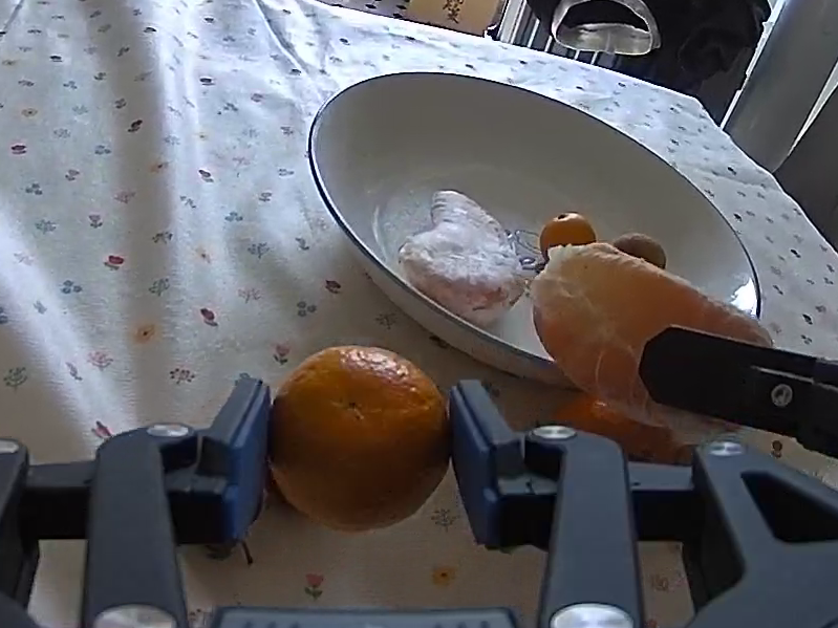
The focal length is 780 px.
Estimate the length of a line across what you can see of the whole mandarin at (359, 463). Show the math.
Physical span: about 3.5 cm
Edges: (359, 346), (359, 532)
Span in pixels = 532 - 346 = 186 px
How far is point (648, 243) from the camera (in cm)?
32.8
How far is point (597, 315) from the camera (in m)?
0.195
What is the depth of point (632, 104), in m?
0.552
